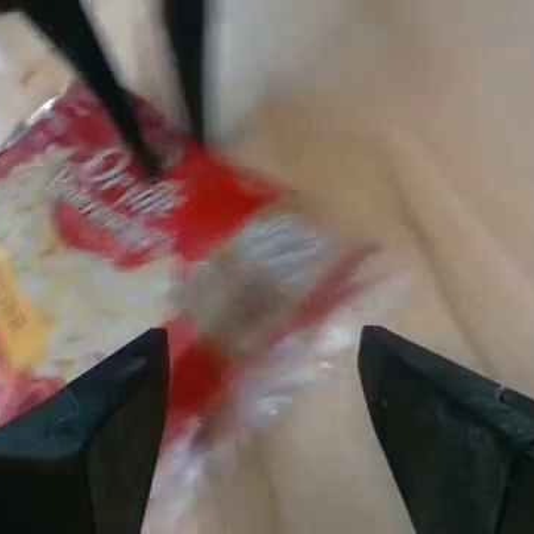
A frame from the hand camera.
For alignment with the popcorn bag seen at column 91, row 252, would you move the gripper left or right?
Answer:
left
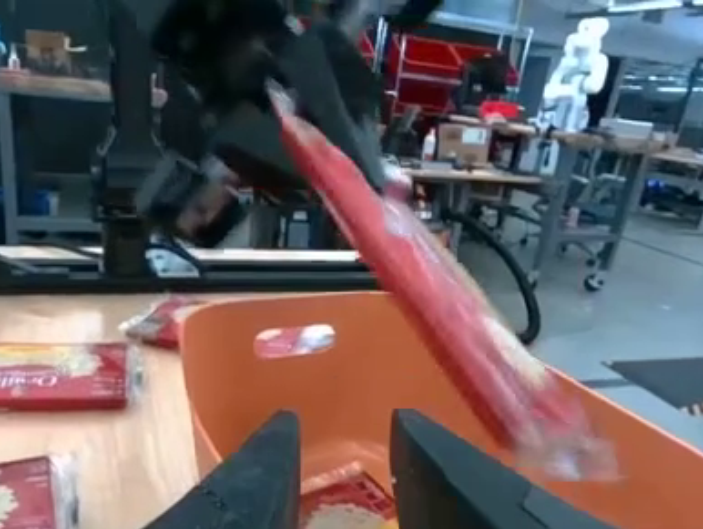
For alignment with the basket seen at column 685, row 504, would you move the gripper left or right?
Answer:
right
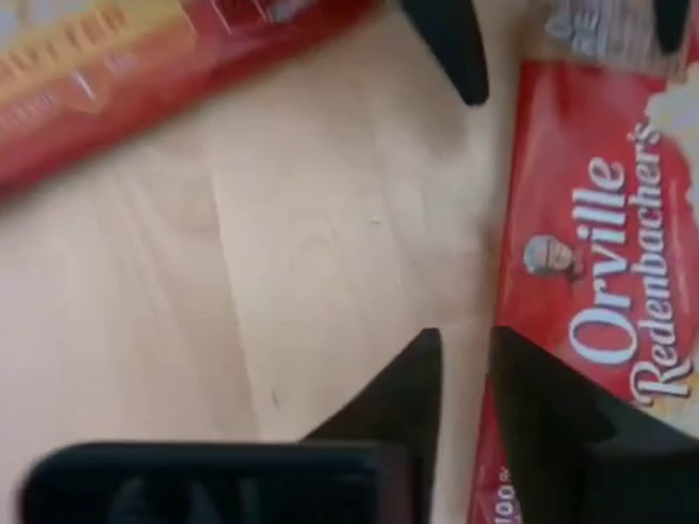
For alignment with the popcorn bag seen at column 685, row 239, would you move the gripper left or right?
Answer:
right
